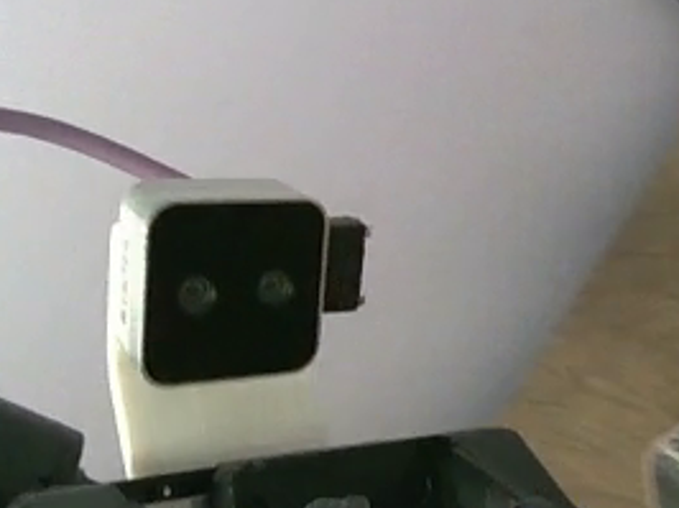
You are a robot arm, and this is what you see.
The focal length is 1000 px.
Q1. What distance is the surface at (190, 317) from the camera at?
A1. around 221 mm

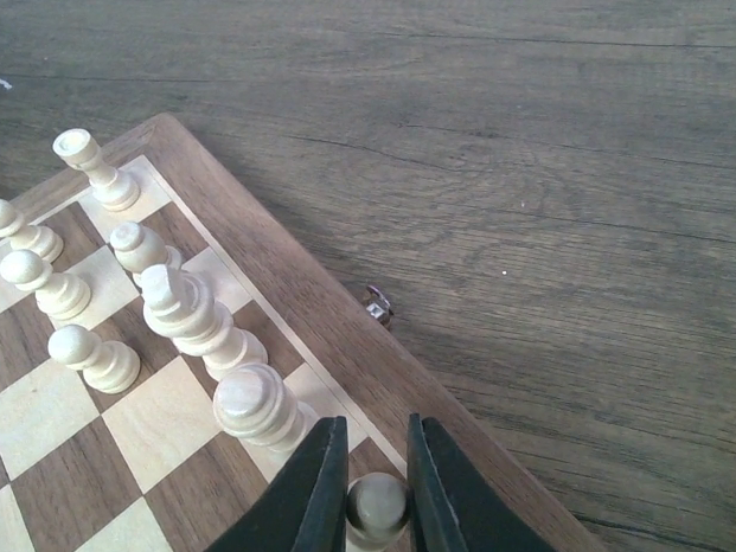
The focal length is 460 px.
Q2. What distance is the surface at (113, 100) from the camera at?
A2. around 264 mm

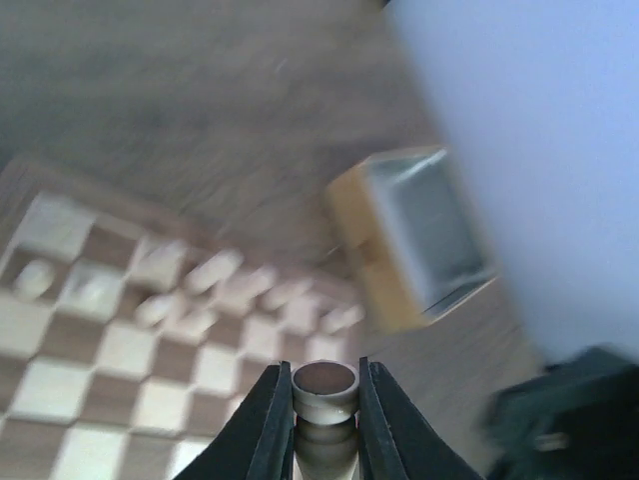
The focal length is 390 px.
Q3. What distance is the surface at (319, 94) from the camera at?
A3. around 483 mm

